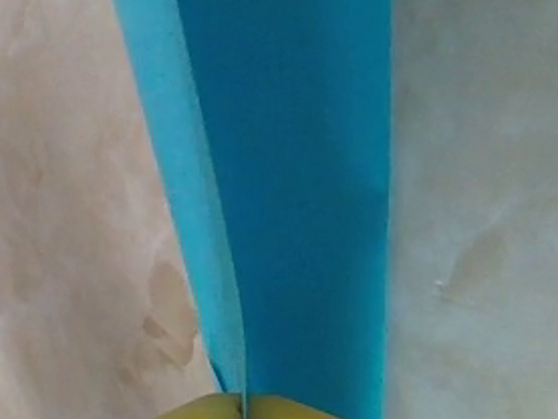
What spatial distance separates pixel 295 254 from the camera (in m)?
0.175

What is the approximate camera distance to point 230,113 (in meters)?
0.176

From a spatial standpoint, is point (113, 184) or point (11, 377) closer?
point (113, 184)

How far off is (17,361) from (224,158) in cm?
22.8

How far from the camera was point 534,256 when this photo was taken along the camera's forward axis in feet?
0.452

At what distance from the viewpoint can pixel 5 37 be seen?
0.257 meters

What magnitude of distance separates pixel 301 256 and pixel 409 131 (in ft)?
0.136

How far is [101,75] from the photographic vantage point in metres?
0.220

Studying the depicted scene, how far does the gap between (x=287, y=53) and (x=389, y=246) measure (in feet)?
0.144

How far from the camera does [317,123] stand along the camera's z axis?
160 millimetres

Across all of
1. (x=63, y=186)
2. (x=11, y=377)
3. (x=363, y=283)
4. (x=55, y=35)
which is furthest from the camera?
(x=11, y=377)

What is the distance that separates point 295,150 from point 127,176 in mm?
79

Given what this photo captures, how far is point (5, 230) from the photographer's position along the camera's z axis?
319mm

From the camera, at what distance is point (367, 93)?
149 millimetres

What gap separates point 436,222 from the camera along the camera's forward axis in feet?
0.495

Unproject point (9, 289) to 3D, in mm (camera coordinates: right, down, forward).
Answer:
(-116, 34, 339)

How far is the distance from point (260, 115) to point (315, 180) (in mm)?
18

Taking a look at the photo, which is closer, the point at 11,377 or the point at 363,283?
the point at 363,283

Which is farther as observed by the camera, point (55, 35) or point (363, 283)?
point (55, 35)

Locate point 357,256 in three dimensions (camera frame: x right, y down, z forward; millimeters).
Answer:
(16, 9, 166)

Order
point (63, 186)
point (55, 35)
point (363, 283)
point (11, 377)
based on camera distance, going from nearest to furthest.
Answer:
point (363, 283) < point (55, 35) < point (63, 186) < point (11, 377)

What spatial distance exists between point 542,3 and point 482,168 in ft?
0.103

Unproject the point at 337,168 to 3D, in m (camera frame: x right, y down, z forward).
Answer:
(0.012, -0.009, 0.160)
